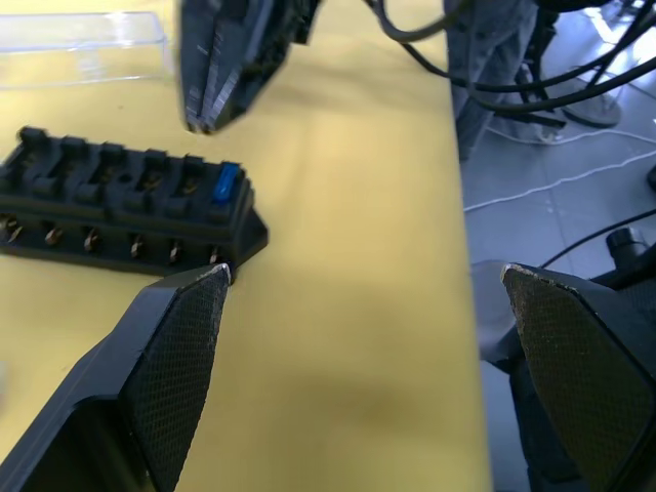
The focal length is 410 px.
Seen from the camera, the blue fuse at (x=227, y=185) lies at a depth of 15.0 cm.
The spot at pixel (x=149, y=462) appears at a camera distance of 6.2 cm.
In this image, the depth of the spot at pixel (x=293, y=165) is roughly 22.2 cm.
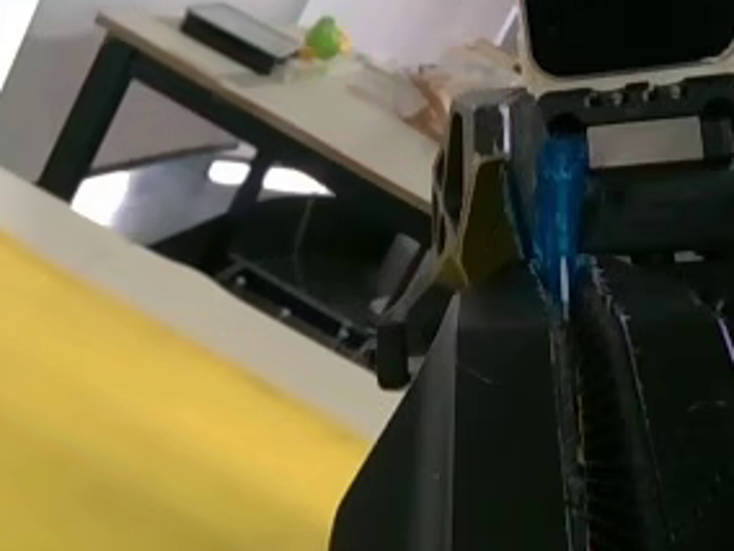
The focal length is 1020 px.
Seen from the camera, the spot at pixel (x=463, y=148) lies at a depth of 13.0 cm.
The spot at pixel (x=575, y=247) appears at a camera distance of 10.9 cm.
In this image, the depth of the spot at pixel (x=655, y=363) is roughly 7.2 cm.
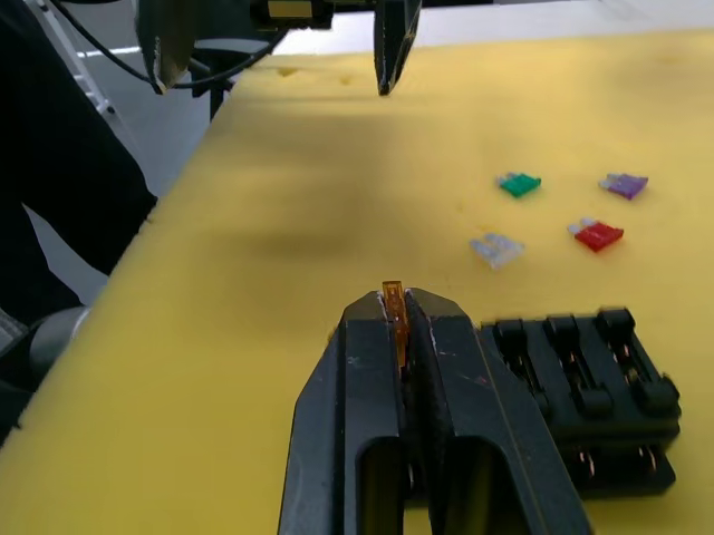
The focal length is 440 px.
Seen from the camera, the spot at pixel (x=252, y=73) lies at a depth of 38.4 cm.
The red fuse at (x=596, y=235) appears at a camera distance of 19.6 cm.
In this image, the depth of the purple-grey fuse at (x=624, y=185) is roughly 22.5 cm.
